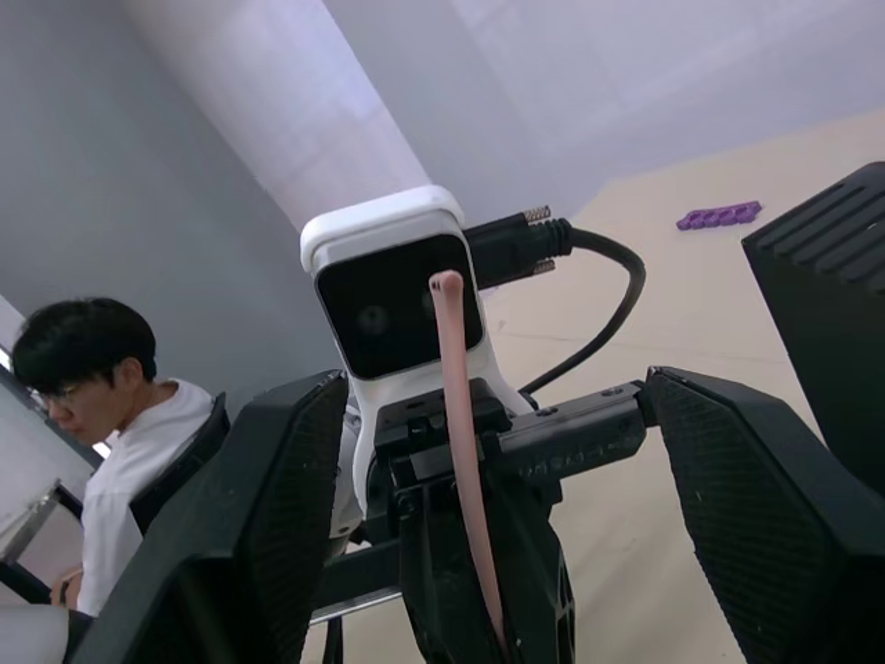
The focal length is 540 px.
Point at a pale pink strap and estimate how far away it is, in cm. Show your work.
Location: (447, 284)
Edge pixels: (445, 271), (485, 605)
Size in the image = sqrt((485 - 445)^2 + (605 - 271)^2) = 336 px
True size ≈ 6.0 cm
Depth = focal length * true size / size in the image = 540 * 6.0 / 336 = 9.6 cm
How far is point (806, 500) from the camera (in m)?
0.06
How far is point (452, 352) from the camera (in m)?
0.10
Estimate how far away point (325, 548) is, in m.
0.09
